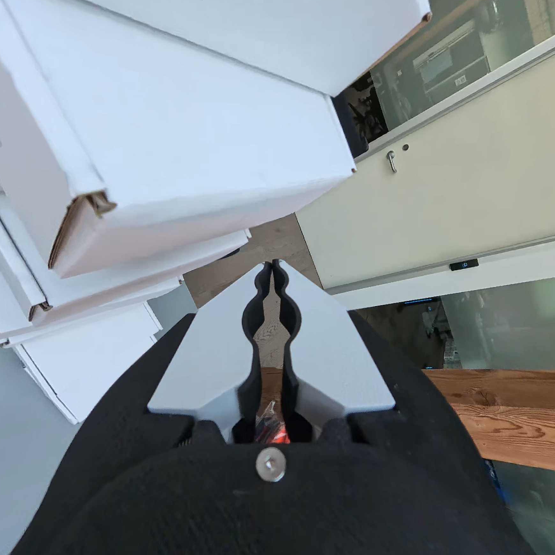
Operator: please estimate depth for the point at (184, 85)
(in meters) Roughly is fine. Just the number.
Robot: 0.08
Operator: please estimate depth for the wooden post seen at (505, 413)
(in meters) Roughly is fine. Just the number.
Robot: 0.63
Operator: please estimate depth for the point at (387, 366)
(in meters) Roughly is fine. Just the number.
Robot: 0.07
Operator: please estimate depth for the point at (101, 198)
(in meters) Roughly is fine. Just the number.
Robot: 0.05
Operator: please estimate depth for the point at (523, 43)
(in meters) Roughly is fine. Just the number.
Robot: 1.36
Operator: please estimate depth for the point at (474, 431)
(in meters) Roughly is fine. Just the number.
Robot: 0.68
